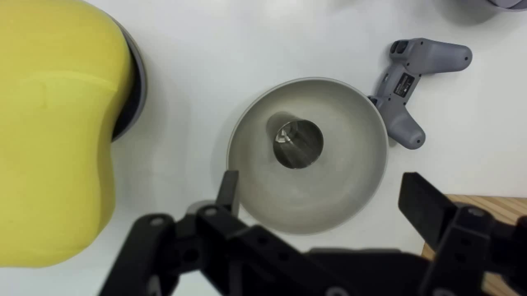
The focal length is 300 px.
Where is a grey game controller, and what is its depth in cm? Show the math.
Position in the image: (421, 56)
Edges: (387, 130), (438, 41)
Size in pixels = √((438 - 387)² + (130 - 41)²) = 103 px
Real size ≈ 13.0 cm
Depth = focal length · real size / size in pixels = 300 · 13.0 / 103 = 37.9 cm
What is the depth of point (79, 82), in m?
0.25
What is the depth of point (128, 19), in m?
0.36
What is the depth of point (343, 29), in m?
0.40
